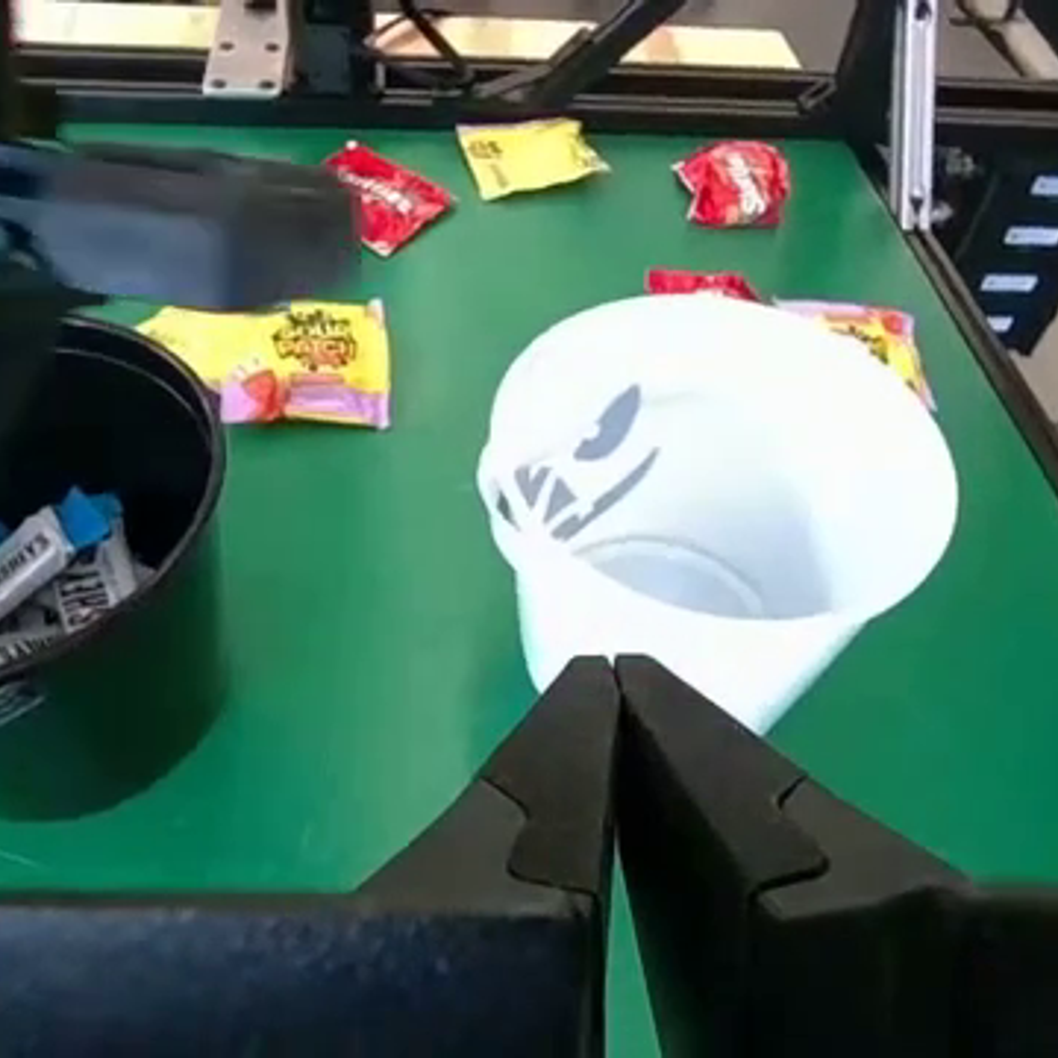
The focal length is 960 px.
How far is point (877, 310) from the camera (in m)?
0.528
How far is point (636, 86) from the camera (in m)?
0.668
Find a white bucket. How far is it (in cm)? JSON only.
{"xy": [718, 480], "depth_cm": 39.2}
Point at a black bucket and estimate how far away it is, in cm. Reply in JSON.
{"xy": [45, 736], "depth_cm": 26.2}
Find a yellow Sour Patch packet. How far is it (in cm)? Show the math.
Pixel: (530, 157)
Edges: (470, 164), (582, 140)
Span in the image = √((582 − 470)² + (164 − 140)²) = 115 px
Physical span ≈ 7.5 cm
Depth = focal length × physical span ÷ span in the image = 960 × 7.5 ÷ 115 = 62.6 cm
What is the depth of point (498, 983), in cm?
3.5
